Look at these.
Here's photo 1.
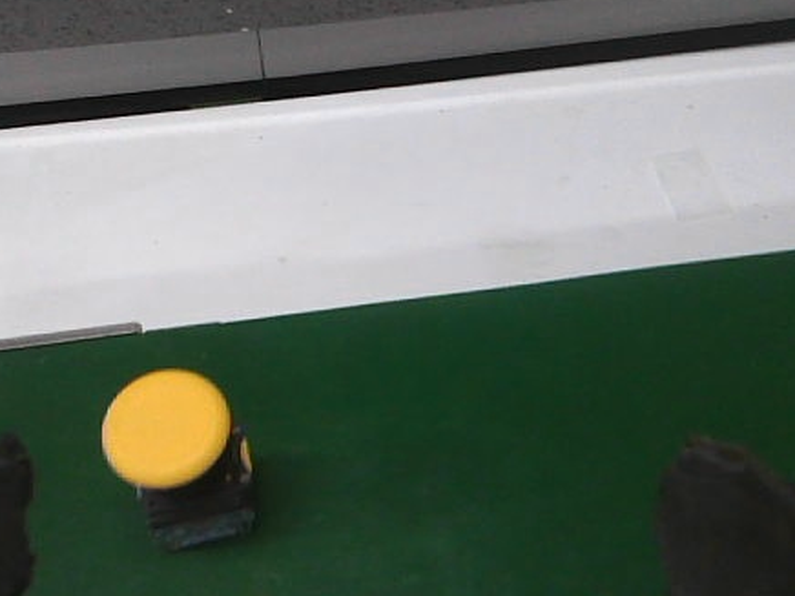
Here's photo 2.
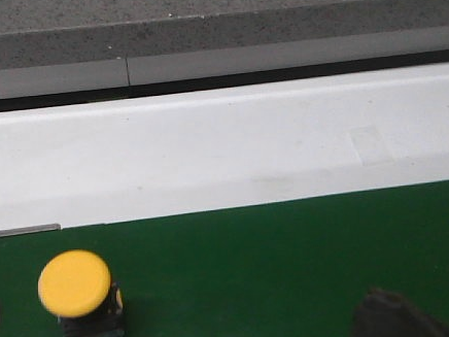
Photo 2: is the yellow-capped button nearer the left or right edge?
left
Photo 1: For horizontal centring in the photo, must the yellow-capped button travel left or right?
right
